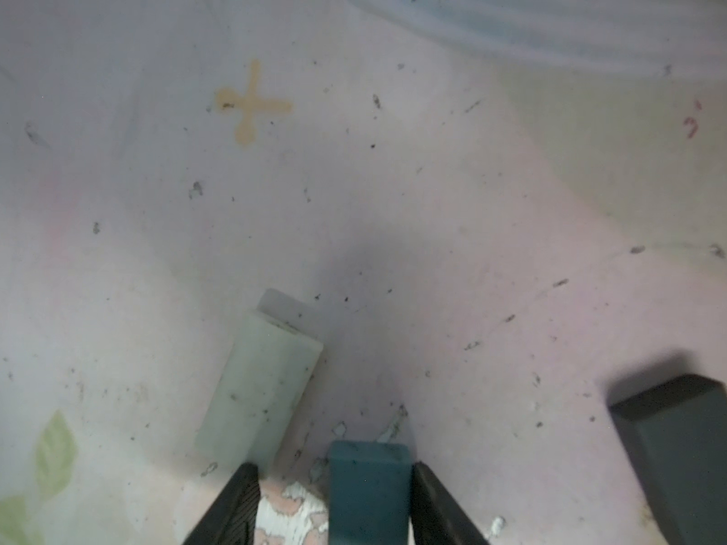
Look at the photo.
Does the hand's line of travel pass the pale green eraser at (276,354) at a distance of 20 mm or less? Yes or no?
No
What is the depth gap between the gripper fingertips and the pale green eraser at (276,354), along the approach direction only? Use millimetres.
10 mm
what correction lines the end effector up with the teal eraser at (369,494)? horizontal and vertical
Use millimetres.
Right by 10 mm / down by 3 mm
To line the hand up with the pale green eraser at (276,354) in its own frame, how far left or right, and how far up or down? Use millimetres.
Left by 18 mm / up by 30 mm
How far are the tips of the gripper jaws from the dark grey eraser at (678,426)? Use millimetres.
95 mm
